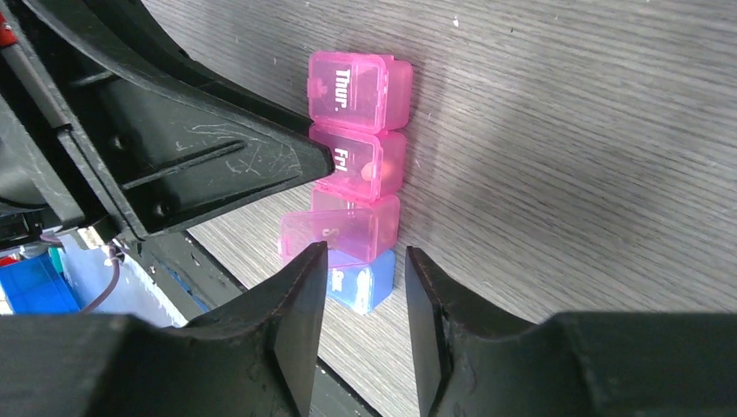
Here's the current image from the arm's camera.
<question>Compute the depth of pixel (163, 17) in camera coordinates. Answer in inches.</question>
<answer>10.0</answer>
<question>Estimate depth: pixel (91, 242). Answer in inches.</question>
<answer>5.6</answer>
<question>Need depth of pixel (89, 121) from the camera. Answer in inches.</question>
<answer>5.2</answer>
<question>Depth to pixel (314, 81), please. Answer in inches.</question>
<answer>6.0</answer>
